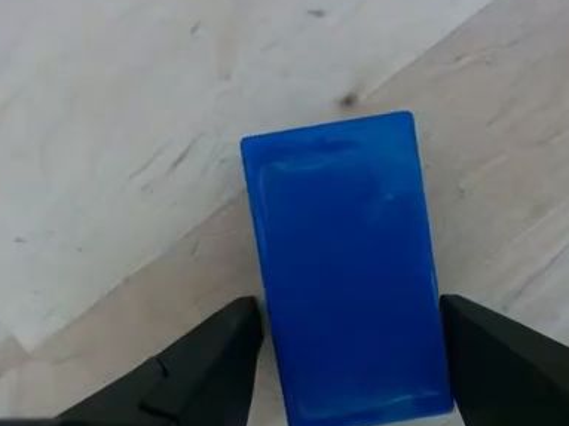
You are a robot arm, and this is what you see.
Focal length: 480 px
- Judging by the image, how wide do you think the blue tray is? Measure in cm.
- ~3.4 centimetres
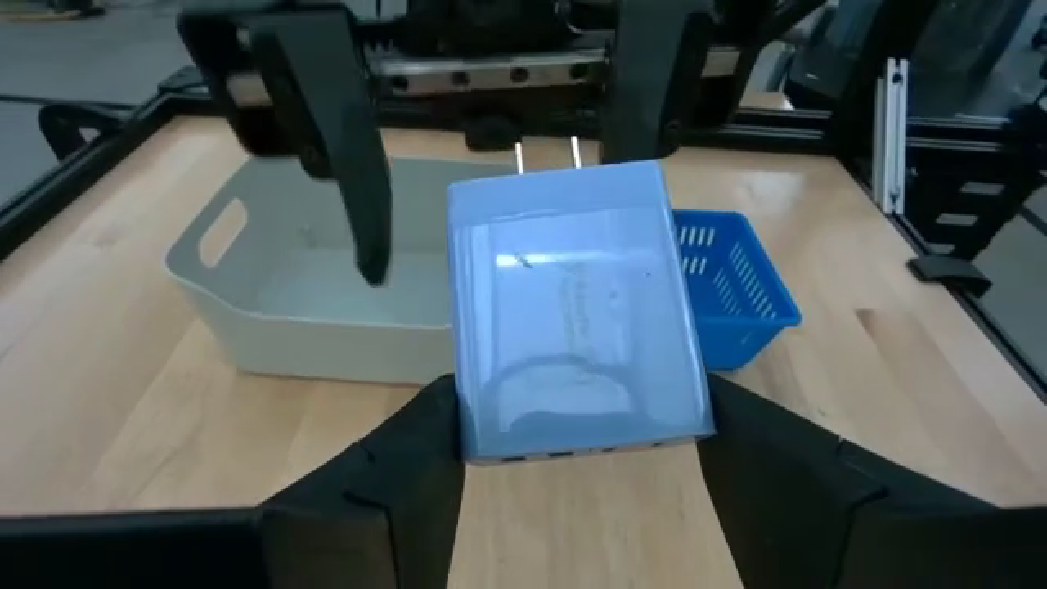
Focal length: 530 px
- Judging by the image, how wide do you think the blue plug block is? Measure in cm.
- ~4.4 centimetres
